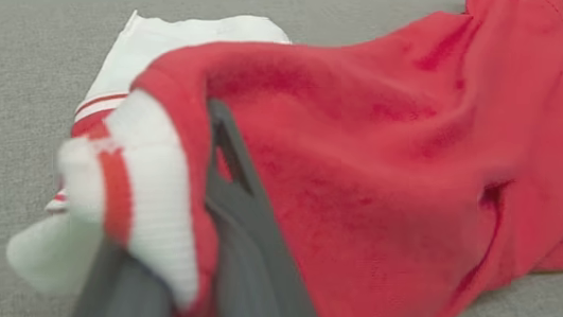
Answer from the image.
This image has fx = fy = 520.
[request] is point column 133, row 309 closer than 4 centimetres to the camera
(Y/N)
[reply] N.
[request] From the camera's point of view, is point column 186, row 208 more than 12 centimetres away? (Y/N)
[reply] N.
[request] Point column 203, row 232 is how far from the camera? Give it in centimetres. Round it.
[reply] 7 centimetres.
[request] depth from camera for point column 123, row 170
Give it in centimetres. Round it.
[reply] 7 centimetres.
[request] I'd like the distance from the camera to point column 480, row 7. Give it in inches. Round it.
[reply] 16 inches.
